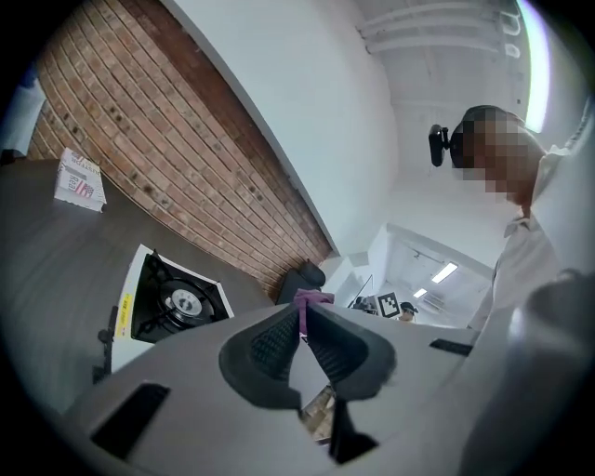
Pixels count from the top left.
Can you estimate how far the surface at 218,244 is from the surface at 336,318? I get 83.6 cm.
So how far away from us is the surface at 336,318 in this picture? Its depth is about 7.7 cm.
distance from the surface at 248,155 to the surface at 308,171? Best guess: 35.3 cm.
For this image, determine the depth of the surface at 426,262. Maybe 278.4 cm.
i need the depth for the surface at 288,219 The depth is 103.3 cm.
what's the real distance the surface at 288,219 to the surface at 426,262 Around 378.4 cm.
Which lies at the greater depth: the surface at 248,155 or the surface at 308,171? The surface at 308,171, by depth.
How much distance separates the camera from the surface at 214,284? That's 37.1 cm.
